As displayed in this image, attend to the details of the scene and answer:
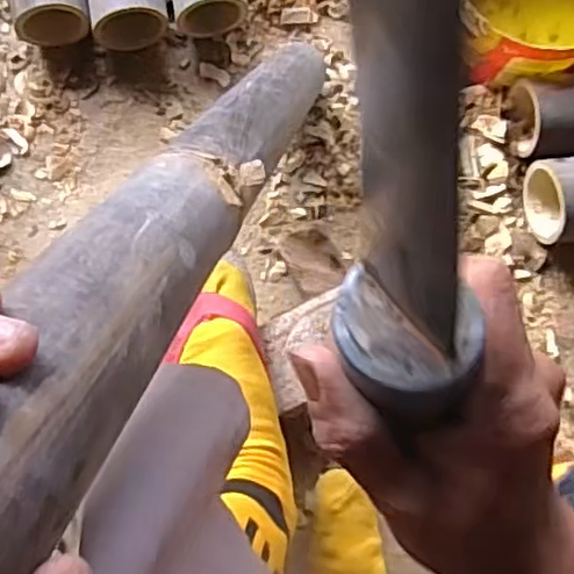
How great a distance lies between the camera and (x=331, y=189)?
668 millimetres

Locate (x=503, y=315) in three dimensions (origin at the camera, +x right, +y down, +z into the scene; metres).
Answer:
(0.061, 0.006, 0.223)

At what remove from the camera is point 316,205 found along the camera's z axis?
668 mm

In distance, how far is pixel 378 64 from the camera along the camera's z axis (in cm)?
69.2

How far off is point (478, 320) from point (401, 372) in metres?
0.025

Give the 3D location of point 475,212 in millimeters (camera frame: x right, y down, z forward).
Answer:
(165, -72, 673)

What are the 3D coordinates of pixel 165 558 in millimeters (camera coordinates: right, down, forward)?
(-41, 86, 256)

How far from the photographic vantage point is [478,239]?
0.674m

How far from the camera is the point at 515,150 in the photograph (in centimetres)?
68.1

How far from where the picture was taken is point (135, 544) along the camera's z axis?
0.747 feet

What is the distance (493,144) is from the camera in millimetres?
680

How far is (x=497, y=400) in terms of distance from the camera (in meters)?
0.227

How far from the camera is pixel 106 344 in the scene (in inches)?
8.21
